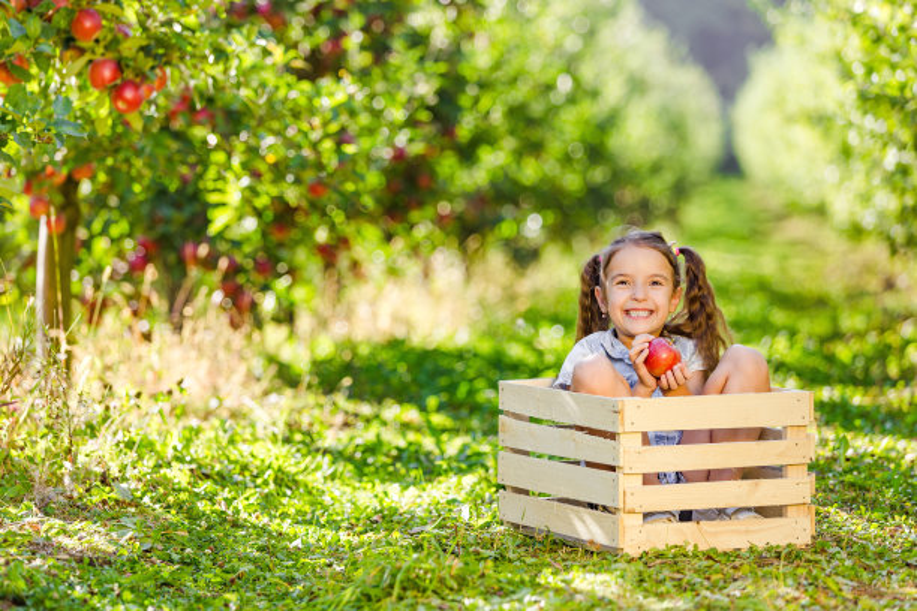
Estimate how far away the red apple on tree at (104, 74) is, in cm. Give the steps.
Edges: (87, 74), (121, 74)
Actual size ≈ 13.5 cm
Apparent size = 121 − 87 = 34 px
Focal length ≈ 2190 px
Depth = focal length × actual size / apparent size = 2190 × 13.5 / 34 = 869.6 cm
